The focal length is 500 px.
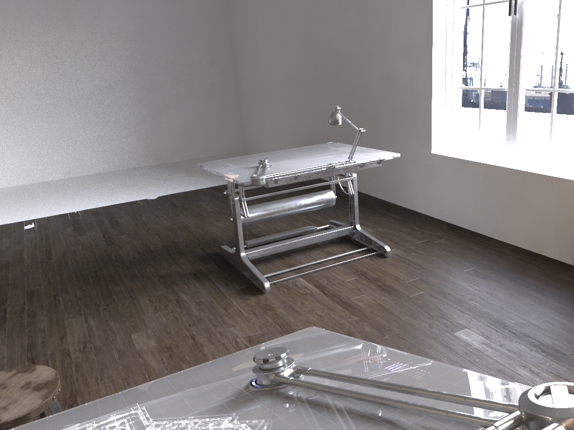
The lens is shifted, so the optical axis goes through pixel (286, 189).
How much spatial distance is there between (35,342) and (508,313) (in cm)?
276

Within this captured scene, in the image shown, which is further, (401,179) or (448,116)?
(401,179)

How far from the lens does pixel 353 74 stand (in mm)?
5321

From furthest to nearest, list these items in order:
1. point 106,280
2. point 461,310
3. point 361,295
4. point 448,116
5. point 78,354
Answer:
point 448,116
point 106,280
point 361,295
point 461,310
point 78,354

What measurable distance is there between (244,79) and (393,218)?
424cm

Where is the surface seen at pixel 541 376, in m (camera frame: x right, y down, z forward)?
(1.20, 0.88, 2.33)

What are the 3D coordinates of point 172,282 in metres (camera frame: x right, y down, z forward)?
(-0.83, 0.68, 3.60)

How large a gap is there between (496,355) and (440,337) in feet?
0.96

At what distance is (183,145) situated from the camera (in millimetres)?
8068

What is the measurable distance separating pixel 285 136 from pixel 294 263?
11.5 feet

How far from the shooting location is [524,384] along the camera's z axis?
228cm

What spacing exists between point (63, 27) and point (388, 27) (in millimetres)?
4723

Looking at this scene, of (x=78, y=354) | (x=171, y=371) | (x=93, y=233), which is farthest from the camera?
(x=93, y=233)

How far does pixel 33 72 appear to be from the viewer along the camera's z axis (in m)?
6.88

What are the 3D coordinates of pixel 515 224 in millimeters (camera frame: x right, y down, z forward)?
(1757, 270, 3809)

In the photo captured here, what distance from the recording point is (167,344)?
9.20 feet

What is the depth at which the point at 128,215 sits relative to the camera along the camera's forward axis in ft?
17.3

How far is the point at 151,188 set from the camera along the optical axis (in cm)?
638

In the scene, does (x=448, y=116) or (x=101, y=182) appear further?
(x=101, y=182)

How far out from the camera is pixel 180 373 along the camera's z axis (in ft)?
4.88

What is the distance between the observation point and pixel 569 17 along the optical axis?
22.7 feet

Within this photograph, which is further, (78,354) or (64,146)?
(64,146)

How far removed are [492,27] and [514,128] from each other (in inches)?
195
